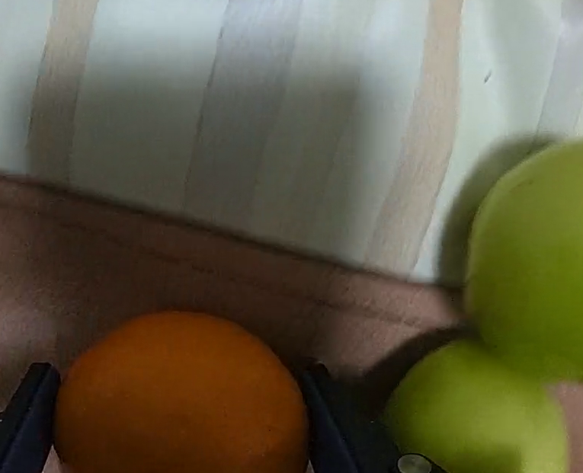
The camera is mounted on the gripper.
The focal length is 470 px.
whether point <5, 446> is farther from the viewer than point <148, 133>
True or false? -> False
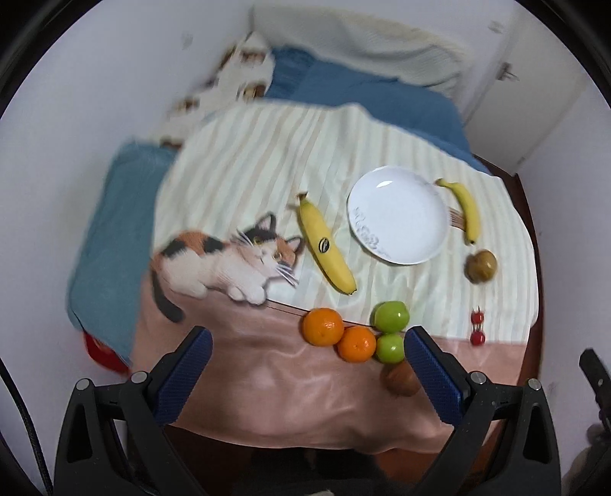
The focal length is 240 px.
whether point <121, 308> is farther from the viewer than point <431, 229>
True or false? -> True
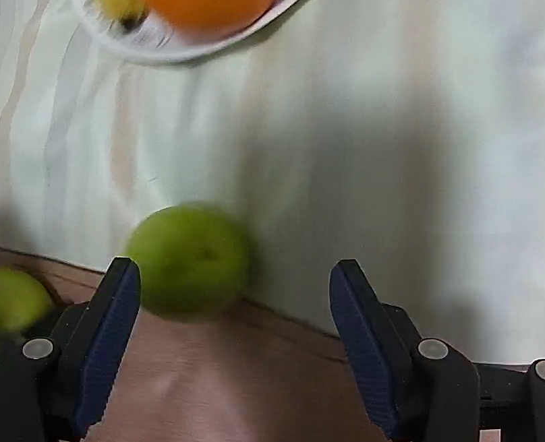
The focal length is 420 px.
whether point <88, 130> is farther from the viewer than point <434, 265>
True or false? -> True
